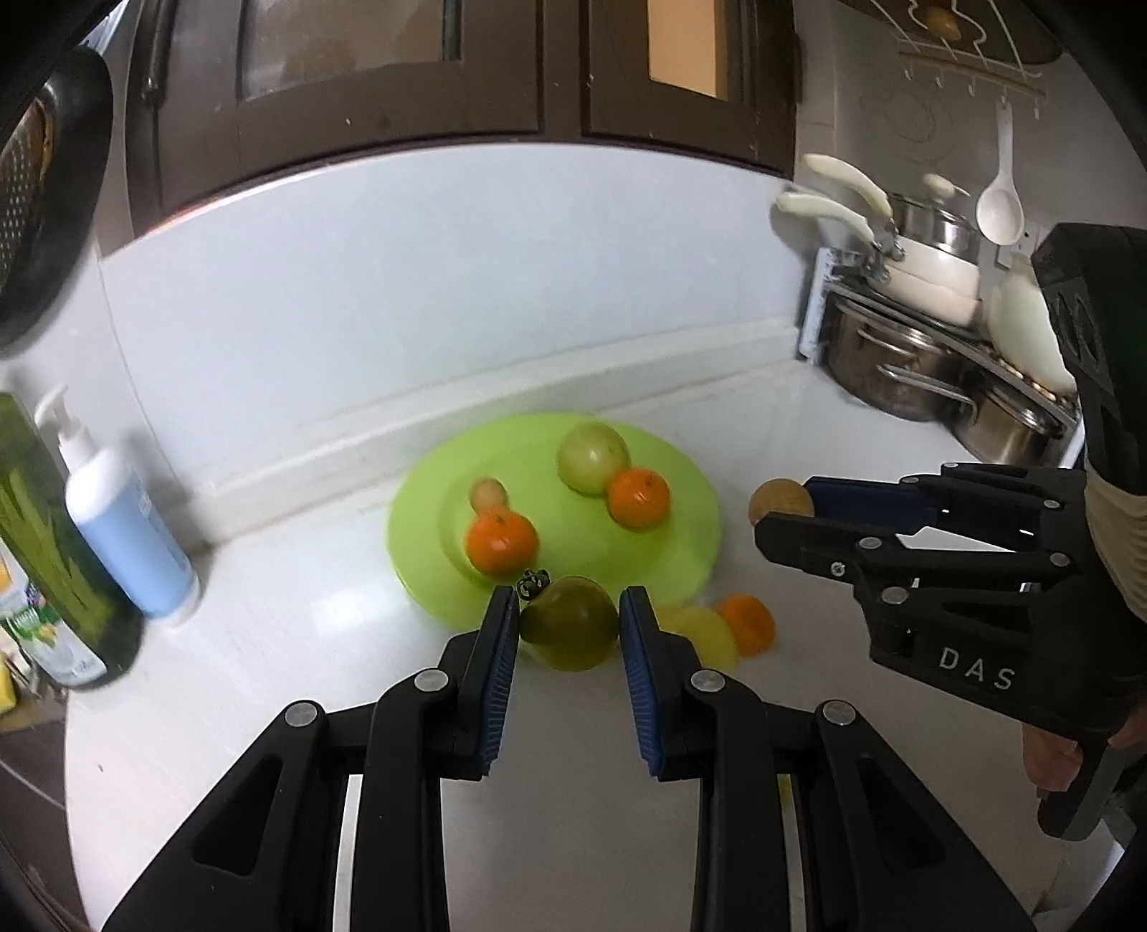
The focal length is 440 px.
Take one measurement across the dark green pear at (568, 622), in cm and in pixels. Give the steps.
True size ≈ 2.7 cm
Edges: (568, 576), (568, 671)
Size in pixels = 671 - 576 = 95 px
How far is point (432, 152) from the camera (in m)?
0.224
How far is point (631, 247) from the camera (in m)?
0.347
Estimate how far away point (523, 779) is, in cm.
16.9
